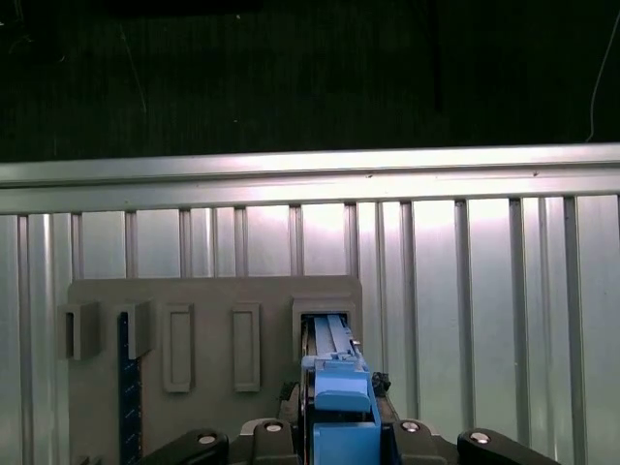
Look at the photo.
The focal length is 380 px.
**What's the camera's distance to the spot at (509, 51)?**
About 43 inches.

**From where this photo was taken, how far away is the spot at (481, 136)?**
About 42 inches.

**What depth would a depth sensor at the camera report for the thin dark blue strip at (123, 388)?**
About 10 inches.

